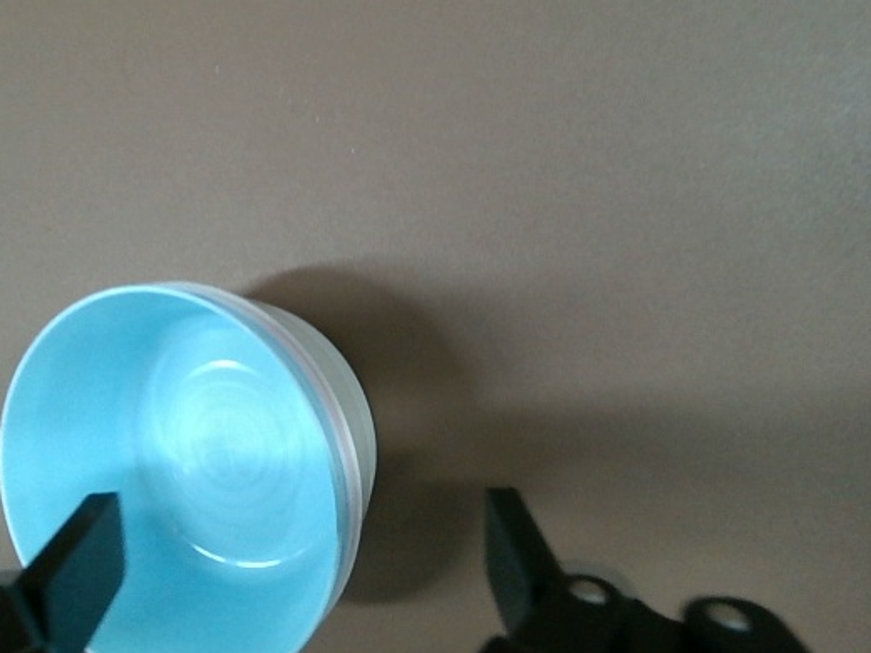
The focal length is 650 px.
Q: Distance between end-effector fingertips and the blue bowl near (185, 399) (inches)?
A: 3.0 inches.
